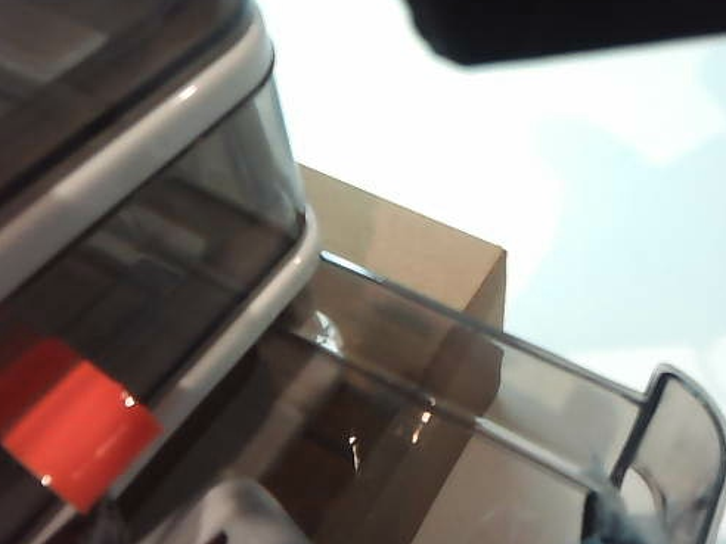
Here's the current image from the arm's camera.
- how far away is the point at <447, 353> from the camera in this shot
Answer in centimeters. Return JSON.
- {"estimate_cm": 19.4}
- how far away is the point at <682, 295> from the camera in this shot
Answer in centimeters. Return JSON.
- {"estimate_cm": 29.3}
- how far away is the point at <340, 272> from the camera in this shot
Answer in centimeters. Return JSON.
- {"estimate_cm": 20.4}
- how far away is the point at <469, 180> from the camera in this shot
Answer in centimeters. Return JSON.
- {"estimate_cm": 35.1}
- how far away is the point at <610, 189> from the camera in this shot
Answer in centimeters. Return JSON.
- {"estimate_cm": 33.6}
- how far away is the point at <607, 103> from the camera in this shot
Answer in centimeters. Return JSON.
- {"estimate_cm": 37.7}
